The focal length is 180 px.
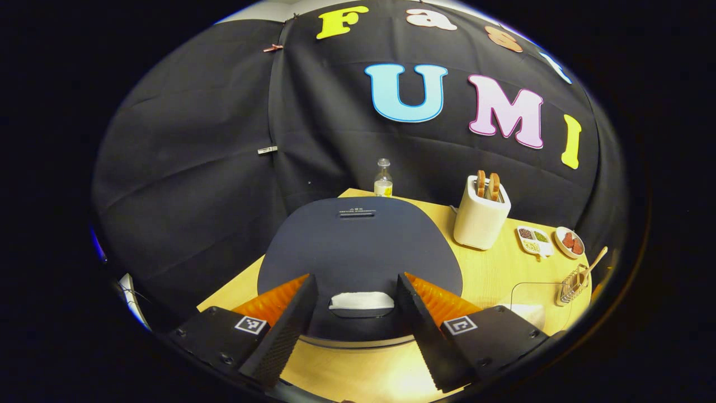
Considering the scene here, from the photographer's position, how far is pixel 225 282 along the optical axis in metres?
0.614

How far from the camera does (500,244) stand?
1.371 ft

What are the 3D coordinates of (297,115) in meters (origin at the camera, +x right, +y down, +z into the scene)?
(-0.301, -0.495, 0.735)

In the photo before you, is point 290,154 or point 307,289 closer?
point 307,289

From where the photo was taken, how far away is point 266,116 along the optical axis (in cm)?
71.6

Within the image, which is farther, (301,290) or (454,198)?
(454,198)

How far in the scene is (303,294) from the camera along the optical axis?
0.355 feet

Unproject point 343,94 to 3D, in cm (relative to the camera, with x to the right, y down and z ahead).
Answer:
(-6.7, -53.1, 62.3)

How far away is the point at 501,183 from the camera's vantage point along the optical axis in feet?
1.765

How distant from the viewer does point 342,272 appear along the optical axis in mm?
159

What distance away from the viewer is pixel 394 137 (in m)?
0.634

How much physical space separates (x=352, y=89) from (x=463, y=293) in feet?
2.828

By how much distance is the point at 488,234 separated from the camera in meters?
0.374

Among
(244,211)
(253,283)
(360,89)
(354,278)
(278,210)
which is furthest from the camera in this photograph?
(278,210)

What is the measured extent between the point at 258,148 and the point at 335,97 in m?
0.453

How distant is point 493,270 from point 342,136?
76.3cm

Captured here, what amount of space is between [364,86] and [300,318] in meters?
0.799

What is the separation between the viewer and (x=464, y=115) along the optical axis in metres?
0.495

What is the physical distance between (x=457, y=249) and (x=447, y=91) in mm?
620

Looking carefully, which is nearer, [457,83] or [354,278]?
[354,278]

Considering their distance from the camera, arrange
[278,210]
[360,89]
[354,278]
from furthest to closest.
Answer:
[278,210] → [360,89] → [354,278]

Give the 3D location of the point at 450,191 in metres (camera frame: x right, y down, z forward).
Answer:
(0.362, -0.060, 0.641)

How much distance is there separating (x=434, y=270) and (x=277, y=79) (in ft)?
3.528
